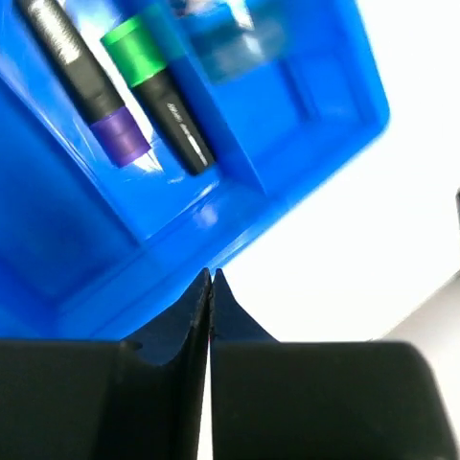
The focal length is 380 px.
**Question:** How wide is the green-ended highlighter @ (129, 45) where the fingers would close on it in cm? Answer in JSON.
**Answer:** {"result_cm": 2.5}

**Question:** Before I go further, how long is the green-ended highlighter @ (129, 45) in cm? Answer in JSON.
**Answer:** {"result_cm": 10.5}

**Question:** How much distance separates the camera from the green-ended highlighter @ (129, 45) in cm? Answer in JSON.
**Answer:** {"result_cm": 22.8}

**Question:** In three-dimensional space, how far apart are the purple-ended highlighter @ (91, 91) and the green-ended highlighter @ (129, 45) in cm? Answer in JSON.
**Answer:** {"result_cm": 3.7}

